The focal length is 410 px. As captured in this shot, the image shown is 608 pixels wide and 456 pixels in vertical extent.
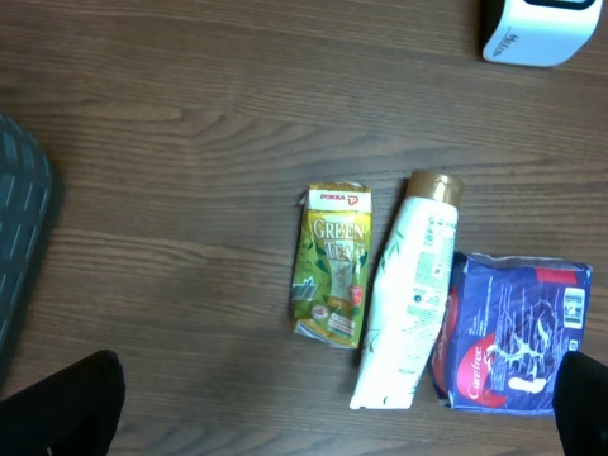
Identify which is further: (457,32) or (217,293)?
(457,32)

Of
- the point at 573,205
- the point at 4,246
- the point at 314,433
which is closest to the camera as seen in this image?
the point at 4,246

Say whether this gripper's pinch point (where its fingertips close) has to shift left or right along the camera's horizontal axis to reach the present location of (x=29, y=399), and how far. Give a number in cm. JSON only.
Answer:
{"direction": "left", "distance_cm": 5.2}

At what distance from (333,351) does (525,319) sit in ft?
0.55

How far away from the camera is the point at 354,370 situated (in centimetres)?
37.5

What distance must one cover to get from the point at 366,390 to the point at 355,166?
0.660ft

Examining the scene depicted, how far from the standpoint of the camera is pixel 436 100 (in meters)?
0.40

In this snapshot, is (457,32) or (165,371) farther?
(457,32)

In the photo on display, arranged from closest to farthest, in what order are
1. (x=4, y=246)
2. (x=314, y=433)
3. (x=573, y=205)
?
(x=4, y=246), (x=314, y=433), (x=573, y=205)

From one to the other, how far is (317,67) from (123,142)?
195 mm

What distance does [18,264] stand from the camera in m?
0.32

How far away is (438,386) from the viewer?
0.34 metres

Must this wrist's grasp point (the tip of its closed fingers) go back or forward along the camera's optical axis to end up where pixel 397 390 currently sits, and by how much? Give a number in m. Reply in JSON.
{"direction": "forward", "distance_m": 0.249}

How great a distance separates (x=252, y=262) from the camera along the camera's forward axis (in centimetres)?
38.2

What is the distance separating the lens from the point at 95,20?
400 millimetres

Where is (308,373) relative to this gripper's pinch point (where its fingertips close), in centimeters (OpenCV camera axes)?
(-0.1, 9.8, 27.9)

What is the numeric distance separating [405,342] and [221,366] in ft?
0.54

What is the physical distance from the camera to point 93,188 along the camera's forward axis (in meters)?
0.39

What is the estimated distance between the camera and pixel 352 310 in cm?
32.5

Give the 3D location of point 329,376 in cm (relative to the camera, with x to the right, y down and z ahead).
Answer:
(2.4, 13.6, 37.4)

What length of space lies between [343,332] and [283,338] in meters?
0.07

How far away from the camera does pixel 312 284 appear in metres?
0.35

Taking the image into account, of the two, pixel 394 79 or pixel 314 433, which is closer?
pixel 314 433

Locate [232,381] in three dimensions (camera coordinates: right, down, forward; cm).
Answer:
(-6.3, 13.8, 37.2)

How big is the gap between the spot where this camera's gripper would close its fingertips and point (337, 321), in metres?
0.24

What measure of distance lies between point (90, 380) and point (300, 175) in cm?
31.7

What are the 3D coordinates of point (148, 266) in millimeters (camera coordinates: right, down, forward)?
(-139, 35, 380)
